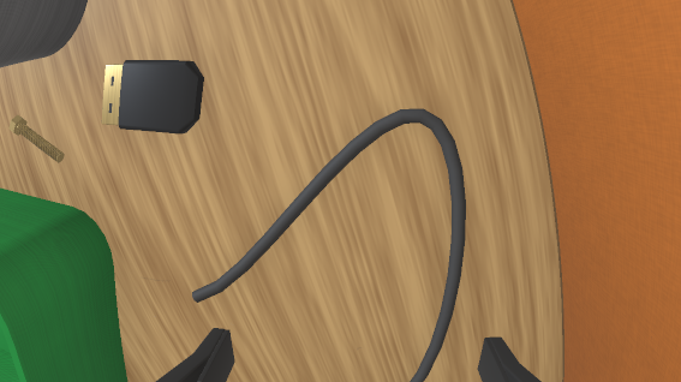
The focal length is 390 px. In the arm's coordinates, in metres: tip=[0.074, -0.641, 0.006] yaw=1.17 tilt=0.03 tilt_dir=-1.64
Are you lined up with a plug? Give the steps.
Plug: pixel (153, 95)
Spot straight below the gripper: (359, 315)
Error right in the picture ≈ -0.091 m
Error up in the picture ≈ 0.104 m
Picture right, in the arm's axes = (cos(yaw), sin(yaw)) = (cos(1.17), sin(1.17)) = (0.390, 0.921)
Picture up, in the arm's axes = (-sin(yaw), cos(yaw)) = (-0.921, 0.390)
Move = error right · picture right + error up · picture up = -0.091 · (0.390, 0.921) + 0.104 · (-0.921, 0.390) = (-0.131, -0.043) m
Target = tip + move = (0.074, -0.641) + (-0.131, -0.043) = (-0.057, -0.684) m
Distance to move = √((-0.131)² + (-0.043)²) = 0.138 m
Lined up (within 0.02 m)? 0.138 ≥ 0.02, so no
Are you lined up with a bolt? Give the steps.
Bolt: pixel (35, 137)
Spot straight below the gripper: (359, 315)
Error right in the picture ≈ -0.175 m
Error up in the picture ≈ 0.092 m
Picture right, in the arm's axes = (cos(yaw), sin(yaw)) = (cos(1.17), sin(1.17)) = (0.390, 0.921)
Picture up, in the arm's axes = (-sin(yaw), cos(yaw)) = (-0.921, 0.390)
Move = error right · picture right + error up · picture up = -0.175 · (0.390, 0.921) + 0.092 · (-0.921, 0.390) = (-0.153, -0.125) m
Target = tip + move = (0.074, -0.641) + (-0.153, -0.125) = (-0.079, -0.766) m
Distance to move = √((-0.153)² + (-0.125)²) = 0.198 m
Lined up (within 0.02 m)? 0.198 ≥ 0.02, so no
